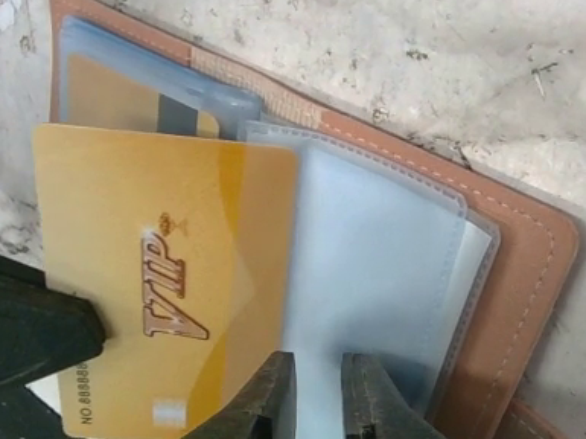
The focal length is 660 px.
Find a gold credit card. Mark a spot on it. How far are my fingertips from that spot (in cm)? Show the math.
Where the fingertips would meet: at (321, 366), depth: about 14.9 cm
Gold credit card: at (165, 208), depth: about 14.4 cm
Forward = object depth - fingertip depth = 14.4 - 14.9 = -0.5 cm
Right of the fingertips: about -3.4 cm
Down from the fingertips: about -3.5 cm
Distance = sqrt(forward^2 + right^2 + down^2) = sqrt((-0.5)^2 + (-3.4)^2 + (-3.5)^2) = 4.9 cm
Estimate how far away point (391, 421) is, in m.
0.100
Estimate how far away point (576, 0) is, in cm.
10.6
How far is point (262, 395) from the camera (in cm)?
11.4
